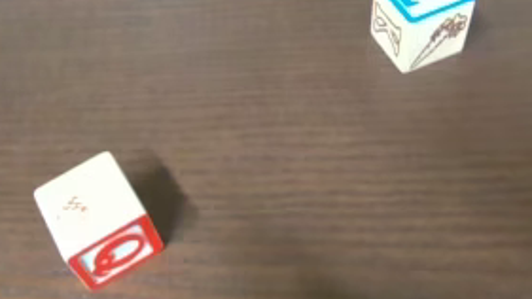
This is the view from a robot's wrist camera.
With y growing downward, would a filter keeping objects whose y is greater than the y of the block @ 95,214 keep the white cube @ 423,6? no
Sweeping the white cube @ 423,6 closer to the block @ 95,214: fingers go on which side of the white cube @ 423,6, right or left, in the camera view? right
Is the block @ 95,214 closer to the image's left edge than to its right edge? yes
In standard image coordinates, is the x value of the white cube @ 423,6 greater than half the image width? yes
